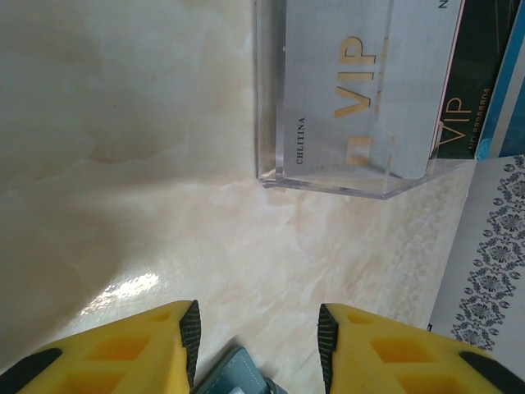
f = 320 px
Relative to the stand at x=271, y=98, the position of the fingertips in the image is lower.
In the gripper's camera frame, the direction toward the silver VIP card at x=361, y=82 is up.
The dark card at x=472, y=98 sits 11.9 cm from the gripper's fingertips.
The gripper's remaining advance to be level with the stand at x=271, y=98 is 6.0 cm.
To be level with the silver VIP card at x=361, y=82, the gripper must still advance 4.9 cm.
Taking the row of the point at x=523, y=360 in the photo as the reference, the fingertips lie above it.
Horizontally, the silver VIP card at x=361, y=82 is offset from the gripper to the right.
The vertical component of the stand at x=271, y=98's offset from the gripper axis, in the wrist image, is 5.2 cm up.
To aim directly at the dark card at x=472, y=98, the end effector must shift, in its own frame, up.
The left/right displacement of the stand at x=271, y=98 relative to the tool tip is 0.4 cm right.
